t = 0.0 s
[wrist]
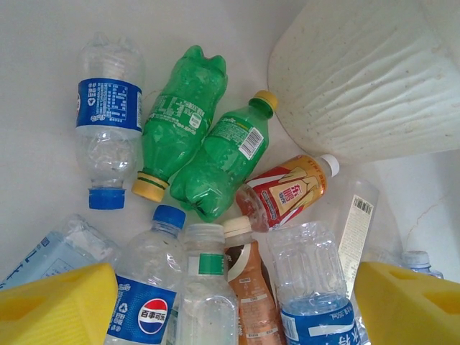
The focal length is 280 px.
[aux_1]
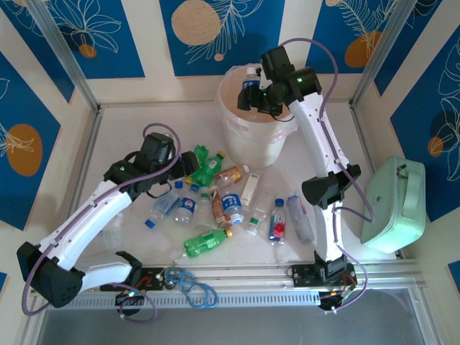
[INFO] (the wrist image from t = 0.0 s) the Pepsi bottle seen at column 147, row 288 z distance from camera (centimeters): 23
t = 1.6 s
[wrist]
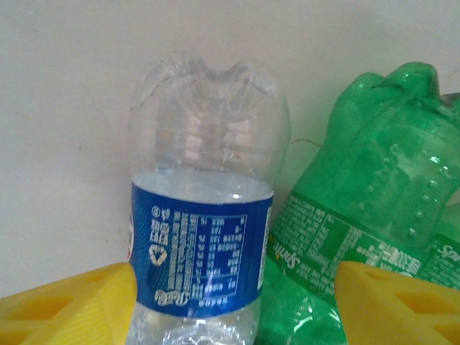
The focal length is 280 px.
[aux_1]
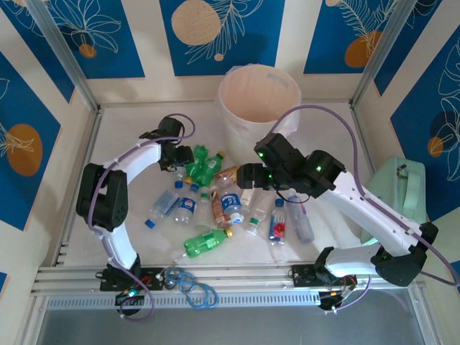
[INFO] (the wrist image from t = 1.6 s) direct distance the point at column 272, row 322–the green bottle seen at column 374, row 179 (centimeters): 7
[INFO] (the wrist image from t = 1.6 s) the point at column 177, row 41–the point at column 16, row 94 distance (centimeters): 8
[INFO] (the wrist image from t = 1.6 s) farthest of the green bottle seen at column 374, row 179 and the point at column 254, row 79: point at column 254, row 79
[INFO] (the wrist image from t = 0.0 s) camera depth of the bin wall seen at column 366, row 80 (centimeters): 25
